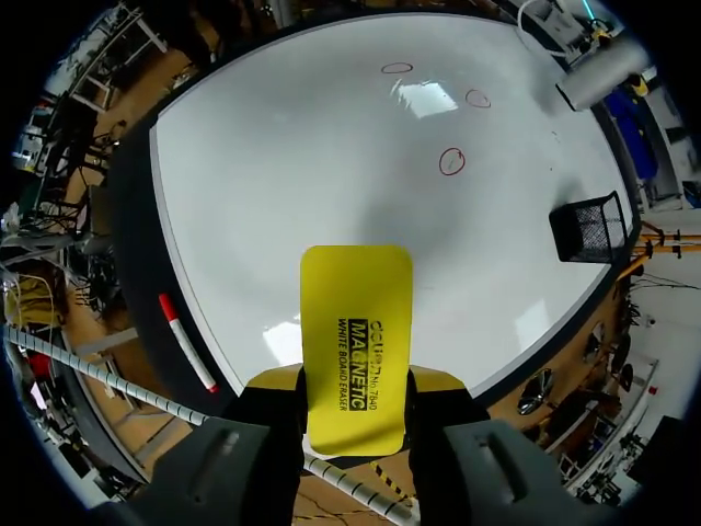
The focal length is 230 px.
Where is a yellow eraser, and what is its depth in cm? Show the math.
Location: (356, 287)
Edges: (302, 350), (409, 350)
Apparent size = 409 − 302 = 107 px
Real size ≈ 4.3 cm
Distance = focal length × real size / apparent size = 230 × 4.3 / 107 = 9.2 cm
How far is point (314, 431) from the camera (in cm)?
8.5
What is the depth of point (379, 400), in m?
0.086
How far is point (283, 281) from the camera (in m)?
0.226
